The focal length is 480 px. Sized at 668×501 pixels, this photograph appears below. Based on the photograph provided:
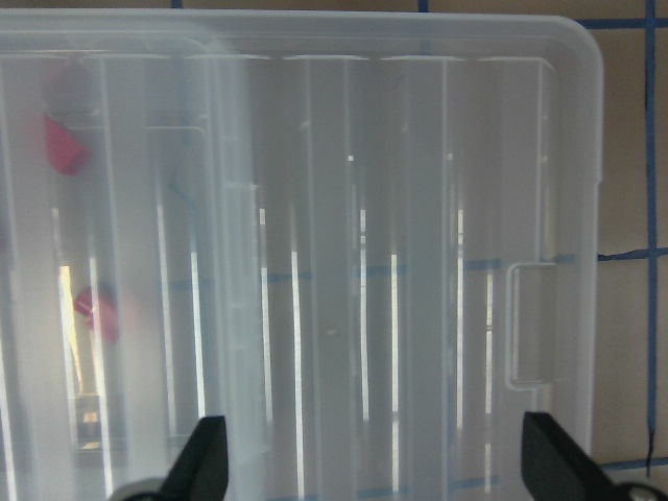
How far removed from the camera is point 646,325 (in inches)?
20.71

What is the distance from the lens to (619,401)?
531 millimetres

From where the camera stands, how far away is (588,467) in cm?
11.4

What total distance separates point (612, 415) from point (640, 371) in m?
0.059

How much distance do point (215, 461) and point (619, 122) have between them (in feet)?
1.737

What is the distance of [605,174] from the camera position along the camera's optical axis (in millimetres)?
506

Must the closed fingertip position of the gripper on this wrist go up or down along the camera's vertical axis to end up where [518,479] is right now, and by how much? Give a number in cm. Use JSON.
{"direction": "down", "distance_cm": 18.4}

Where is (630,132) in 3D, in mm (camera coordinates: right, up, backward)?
(305, 121, -505)

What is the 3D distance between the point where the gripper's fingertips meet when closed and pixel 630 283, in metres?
0.471

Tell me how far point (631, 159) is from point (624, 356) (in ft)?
0.701

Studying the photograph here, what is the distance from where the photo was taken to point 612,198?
510mm

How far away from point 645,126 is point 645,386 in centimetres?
28.4

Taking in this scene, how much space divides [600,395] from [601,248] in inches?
6.36

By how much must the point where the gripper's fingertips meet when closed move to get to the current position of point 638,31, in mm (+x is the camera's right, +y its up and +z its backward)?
(298, 284, -337)

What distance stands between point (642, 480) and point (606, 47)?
0.478m

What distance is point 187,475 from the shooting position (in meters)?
0.112

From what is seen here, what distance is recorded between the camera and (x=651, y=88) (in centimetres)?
50.3

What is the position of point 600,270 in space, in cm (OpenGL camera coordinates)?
(27.8, -2.5, -51.5)

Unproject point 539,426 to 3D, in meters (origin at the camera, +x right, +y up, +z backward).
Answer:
(0.056, -0.051, -0.136)

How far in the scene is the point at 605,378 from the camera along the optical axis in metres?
0.527

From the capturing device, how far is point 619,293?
1.706ft
